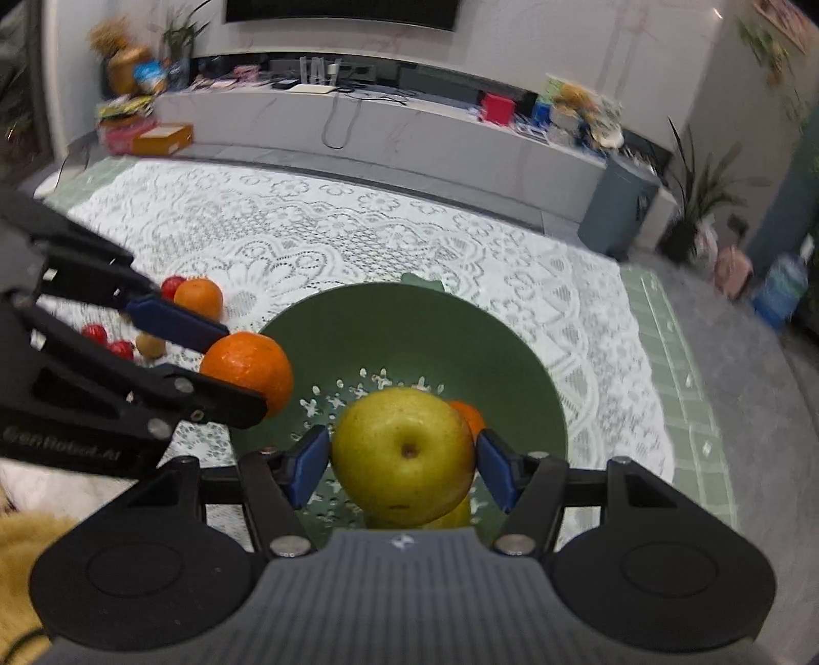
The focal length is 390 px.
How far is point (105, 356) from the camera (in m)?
0.089
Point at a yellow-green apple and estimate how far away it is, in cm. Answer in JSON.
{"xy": [402, 458], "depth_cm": 12.8}
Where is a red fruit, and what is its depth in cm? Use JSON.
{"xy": [95, 329], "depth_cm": 27.2}
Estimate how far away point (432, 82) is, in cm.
157.3
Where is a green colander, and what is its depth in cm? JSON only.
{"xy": [351, 342], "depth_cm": 29.2}
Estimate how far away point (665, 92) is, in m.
1.219
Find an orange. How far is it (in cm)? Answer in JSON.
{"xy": [251, 361], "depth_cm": 15.9}
